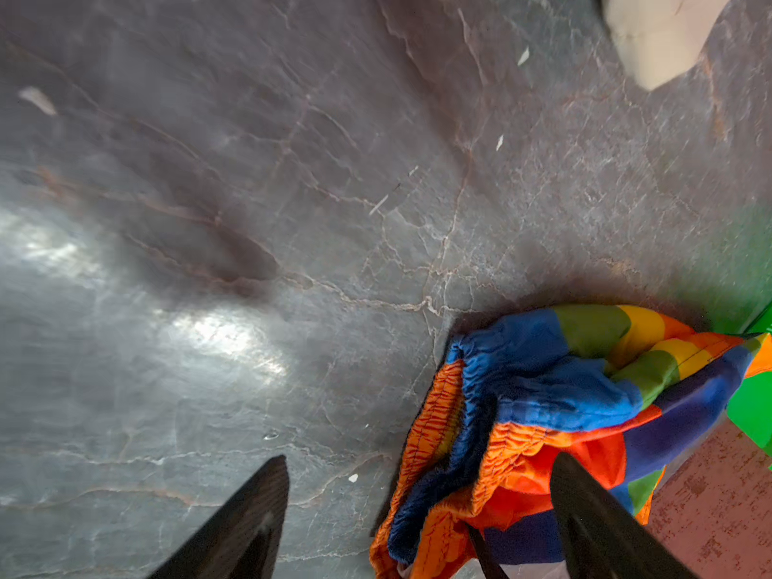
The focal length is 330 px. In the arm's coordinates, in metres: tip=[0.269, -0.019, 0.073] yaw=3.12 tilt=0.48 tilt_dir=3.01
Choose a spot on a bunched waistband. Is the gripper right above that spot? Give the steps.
Bunched waistband: pixel (461, 430)
Spot straight below the gripper: (347, 340)
Gap right in the picture ≈ 0.049 m
Gap up in the picture ≈ -0.060 m
Picture right, in the arm's axes = (cos(yaw), sin(yaw)) = (cos(3.12), sin(3.12)) = (-1.000, 0.022)
Picture up, in the arm's axes = (-sin(yaw), cos(yaw)) = (-0.022, -1.000)
Move = gap right × picture right + gap up × picture up = 0.049 × (-1.000, 0.022) + (-0.060) × (-0.022, -1.000) = (-0.048, 0.061) m
New position = tip + move = (0.269, -0.019) + (-0.048, 0.061) = (0.221, 0.042) m
Length of the move = √((-0.048)² + 0.061²) = 0.078 m
Lined up (within 0.02 m)? 0.078 ≥ 0.02, so no
